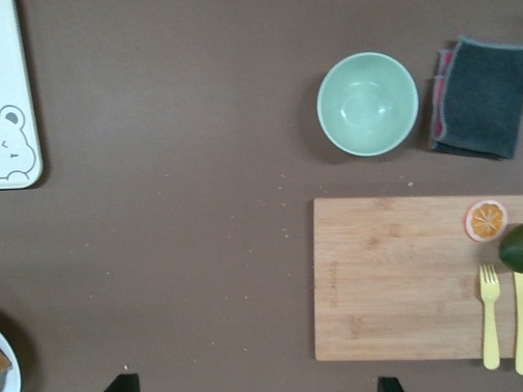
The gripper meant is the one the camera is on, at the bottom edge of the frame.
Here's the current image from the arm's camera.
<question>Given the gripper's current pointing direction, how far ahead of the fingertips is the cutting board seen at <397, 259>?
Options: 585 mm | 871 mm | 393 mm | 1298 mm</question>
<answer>393 mm</answer>
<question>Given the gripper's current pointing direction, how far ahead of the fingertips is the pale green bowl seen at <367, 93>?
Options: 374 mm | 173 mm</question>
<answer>374 mm</answer>
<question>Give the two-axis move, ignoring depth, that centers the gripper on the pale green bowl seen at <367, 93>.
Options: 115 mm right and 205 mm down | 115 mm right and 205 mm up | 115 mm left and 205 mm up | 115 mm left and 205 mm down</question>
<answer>115 mm right and 205 mm up</answer>
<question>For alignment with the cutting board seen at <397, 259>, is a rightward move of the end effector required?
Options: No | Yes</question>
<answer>Yes</answer>
